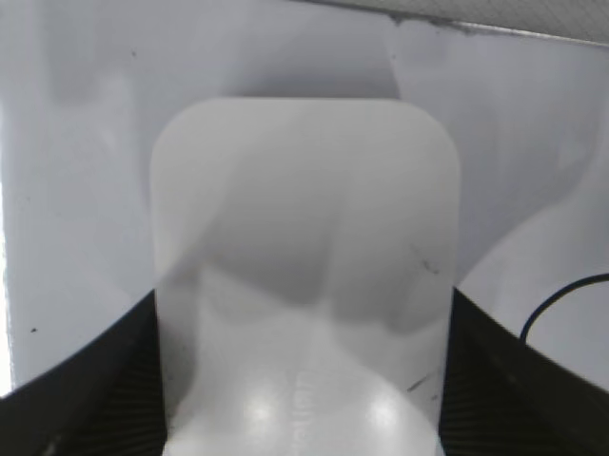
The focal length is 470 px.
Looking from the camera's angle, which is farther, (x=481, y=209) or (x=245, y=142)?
(x=481, y=209)

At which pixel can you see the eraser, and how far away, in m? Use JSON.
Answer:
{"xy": [304, 238], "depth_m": 0.092}

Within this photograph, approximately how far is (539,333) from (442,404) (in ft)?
0.161

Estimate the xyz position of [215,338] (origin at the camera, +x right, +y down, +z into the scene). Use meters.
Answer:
(-0.019, 0.026, 0.096)

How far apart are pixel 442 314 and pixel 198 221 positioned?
0.053 m

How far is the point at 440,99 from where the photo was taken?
4.36 inches

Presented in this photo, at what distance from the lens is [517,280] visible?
0.127 meters

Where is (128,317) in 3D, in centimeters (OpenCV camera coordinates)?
(-3.6, 2.2, 9.6)

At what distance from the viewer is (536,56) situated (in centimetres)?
10.8

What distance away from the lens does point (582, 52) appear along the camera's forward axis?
4.26 inches

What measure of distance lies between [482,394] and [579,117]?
7.2cm

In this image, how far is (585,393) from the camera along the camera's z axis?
70 millimetres

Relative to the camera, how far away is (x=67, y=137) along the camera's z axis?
0.364ft

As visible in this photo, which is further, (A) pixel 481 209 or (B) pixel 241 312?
(A) pixel 481 209

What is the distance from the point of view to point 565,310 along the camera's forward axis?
0.428 ft

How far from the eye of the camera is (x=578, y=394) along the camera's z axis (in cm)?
7.0

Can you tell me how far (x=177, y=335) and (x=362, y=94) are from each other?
68mm
